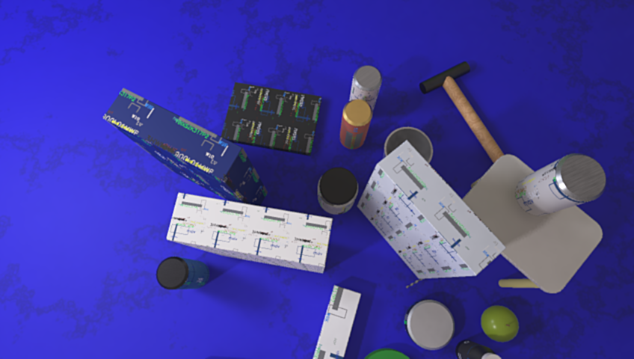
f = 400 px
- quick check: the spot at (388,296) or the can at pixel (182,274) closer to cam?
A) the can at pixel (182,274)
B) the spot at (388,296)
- A)
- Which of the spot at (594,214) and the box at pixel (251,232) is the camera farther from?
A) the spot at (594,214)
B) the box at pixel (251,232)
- A)
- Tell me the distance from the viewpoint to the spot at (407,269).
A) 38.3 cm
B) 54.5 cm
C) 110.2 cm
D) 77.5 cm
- D)
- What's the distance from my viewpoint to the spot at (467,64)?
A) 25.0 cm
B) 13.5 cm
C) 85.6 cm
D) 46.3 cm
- C)
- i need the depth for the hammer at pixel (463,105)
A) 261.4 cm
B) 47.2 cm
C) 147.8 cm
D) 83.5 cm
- D)
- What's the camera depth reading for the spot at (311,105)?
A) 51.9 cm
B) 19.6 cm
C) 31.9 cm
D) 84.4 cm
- D)
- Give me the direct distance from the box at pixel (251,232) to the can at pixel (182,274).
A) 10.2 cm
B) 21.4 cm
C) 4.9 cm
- B)
